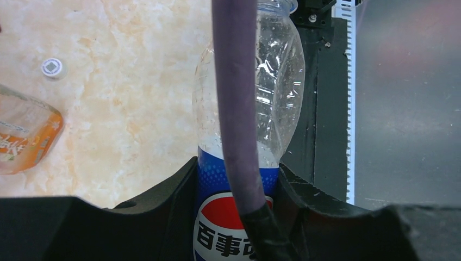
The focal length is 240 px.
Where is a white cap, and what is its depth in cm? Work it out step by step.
Pixel: (53, 67)
Endpoints: (41, 68), (66, 68)
Apparent size = 66 - 41 = 25 px
True size ≈ 3.5 cm
Distance from the camera = focal length · true size / apparent size = 240 · 3.5 / 25 = 33.6 cm
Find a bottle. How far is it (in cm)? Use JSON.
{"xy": [31, 119], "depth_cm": 27.3}
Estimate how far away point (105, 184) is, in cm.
33.1
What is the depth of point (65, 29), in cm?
36.6
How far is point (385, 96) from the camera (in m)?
0.395
